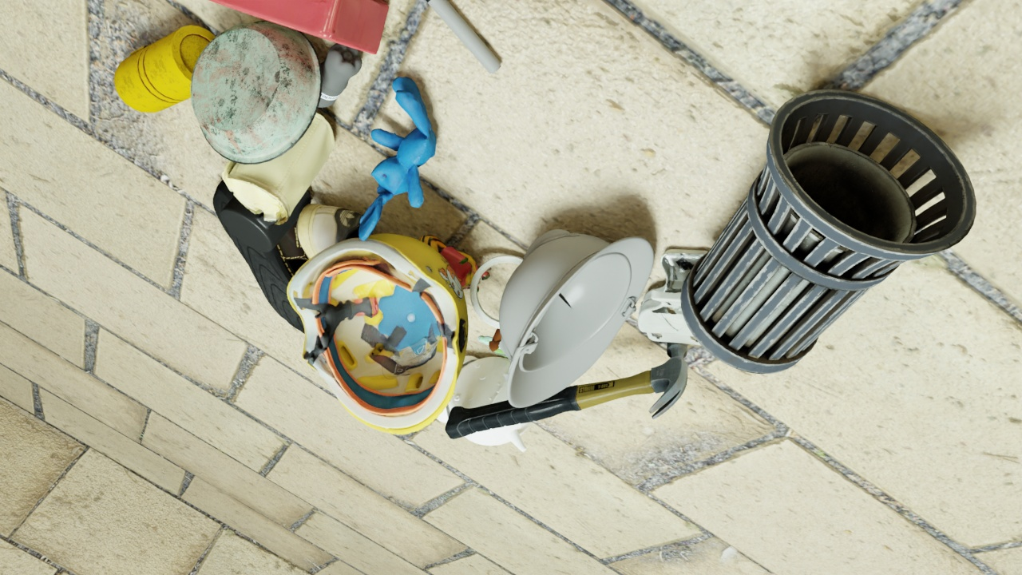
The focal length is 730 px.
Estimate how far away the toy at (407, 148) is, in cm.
81.4
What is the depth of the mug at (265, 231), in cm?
94.0
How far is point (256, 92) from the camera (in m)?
0.75
